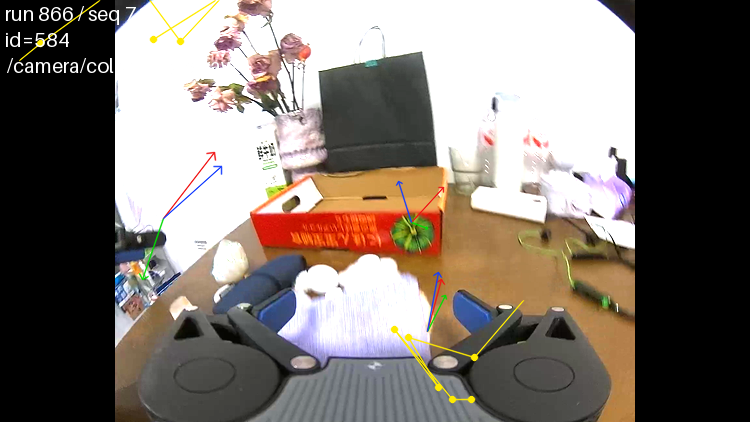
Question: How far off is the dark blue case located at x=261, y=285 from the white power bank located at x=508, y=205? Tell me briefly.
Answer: 0.418 m

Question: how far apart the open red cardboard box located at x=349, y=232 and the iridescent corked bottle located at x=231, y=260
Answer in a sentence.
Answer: It's about 0.185 m.

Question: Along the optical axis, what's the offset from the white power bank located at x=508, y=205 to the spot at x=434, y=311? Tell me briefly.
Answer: About -0.150 m.

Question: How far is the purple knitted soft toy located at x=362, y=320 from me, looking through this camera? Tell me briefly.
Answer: Roughly 0.173 m.

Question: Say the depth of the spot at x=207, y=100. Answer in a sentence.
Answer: I'd estimate 0.654 m.

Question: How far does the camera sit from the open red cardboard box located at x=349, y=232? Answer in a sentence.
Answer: The depth is 0.349 m.

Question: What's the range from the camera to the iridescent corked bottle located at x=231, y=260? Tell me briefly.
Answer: Somewhere near 0.310 m.

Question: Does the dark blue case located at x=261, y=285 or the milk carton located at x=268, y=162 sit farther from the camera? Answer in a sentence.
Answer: The milk carton is further away.

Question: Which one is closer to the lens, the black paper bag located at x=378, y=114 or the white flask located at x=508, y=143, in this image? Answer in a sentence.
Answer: The white flask is nearer.

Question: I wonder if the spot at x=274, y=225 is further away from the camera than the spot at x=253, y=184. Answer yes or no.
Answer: No

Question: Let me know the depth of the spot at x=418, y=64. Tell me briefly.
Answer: Estimated at 0.398 m.

